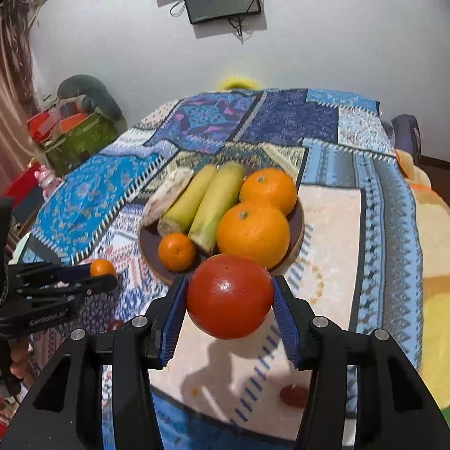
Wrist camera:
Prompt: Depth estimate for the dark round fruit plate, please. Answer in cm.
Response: around 24.3 cm

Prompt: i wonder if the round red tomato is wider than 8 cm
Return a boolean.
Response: false

